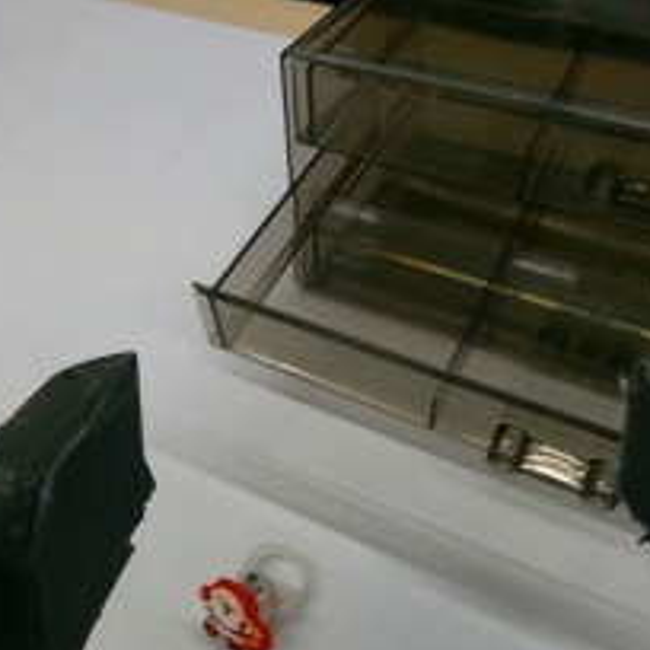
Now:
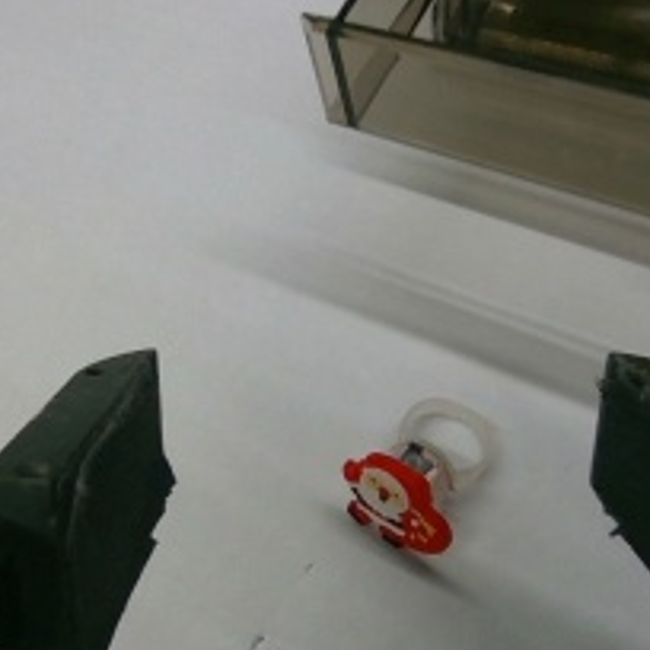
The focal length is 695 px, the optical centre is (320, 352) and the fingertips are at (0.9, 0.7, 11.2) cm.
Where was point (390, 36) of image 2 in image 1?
[245, 304]
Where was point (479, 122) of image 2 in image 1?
[309, 358]
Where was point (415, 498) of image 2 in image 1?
[248, 611]
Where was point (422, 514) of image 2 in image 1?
[252, 623]
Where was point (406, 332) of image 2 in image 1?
[256, 494]
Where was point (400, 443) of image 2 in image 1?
[242, 573]
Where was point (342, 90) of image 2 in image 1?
[218, 327]
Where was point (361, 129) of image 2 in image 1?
[232, 351]
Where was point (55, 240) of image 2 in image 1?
out of view
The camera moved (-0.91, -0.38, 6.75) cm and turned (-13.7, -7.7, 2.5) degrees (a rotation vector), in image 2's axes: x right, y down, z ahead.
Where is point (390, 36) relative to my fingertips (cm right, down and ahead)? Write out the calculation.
Match in image 1: (245, 304)
Lens distortion: small
Without the rotation = (245, 304) rotated by (13.7, 7.7, -2.5) degrees = (332, 133)
Disparity in y = 133 − 36 = 97 px
Pixels from centre = 133 − 352 = -219 px
Depth = (focal length × move down − pixels from centre × move ahead) ÷ disparity = (695 × (-0.38) − (-219) × 6.75) ÷ 97 = (-264.1 − (-1478.25)) ÷ 97 = 1214.15 ÷ 97 = 12.5 cm
Right of the camera = (x − centre x) × depth ÷ focal length = (390 − 320) × 12.5 ÷ 695 = 1.3 cm
Down from the camera = (y − centre y) × depth ÷ focal length = (36 − 352) × 12.5 ÷ 695 = -5.7 cm
Offset = (right, down, depth) − fingertips = (1.3, -5.7, 12.5) − (0.9, 0.7, 11.2) = (0.4, -6.4, 1.3) cm
Between the fingers? no
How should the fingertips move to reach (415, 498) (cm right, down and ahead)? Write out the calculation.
Match in image 1: (248, 611)
Lens distortion: small
Without the rotation = (248, 611) rotated by (13.7, 7.7, -2.5) degrees = (351, 434)
Disparity in x = 351 − 415 = -64 px
Pixels from centre = 351 − 320 = 31 px
Depth = (focal length × move right − pixels from centre × move ahead) ÷ disparity = (695 × (-0.91) − 31 × 6.75) ÷ (-64) = (-632.45 − 209.25) ÷ (-64) = -841.7 ÷ (-64) = 13.2 cm
Right of the camera = (x − centre x) × depth ÷ focal length = (415 − 320) × 13.2 ÷ 695 = 1.8 cm
Down from the camera = (y − centre y) × depth ÷ focal length = (498 − 352) × 13.2 ÷ 695 = 2.8 cm
Offset = (right, down, depth) − fingertips = (1.8, 2.8, 13.2) − (0.9, 0.7, 11.2) = (0.9, 2.1, 2.0) cm
Between the fingers? no
